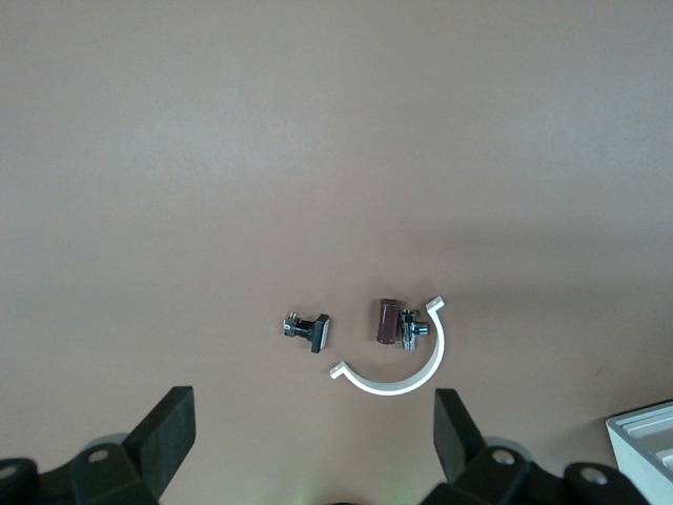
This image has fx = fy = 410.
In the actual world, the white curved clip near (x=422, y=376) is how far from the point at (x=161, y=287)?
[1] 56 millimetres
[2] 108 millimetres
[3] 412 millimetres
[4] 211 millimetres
3
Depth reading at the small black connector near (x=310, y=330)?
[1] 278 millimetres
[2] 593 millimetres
2
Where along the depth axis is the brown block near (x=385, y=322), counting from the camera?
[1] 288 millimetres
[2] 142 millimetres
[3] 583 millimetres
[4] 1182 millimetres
3
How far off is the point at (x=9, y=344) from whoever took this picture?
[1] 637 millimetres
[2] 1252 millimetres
1
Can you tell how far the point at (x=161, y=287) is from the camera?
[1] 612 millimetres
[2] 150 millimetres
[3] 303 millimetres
1
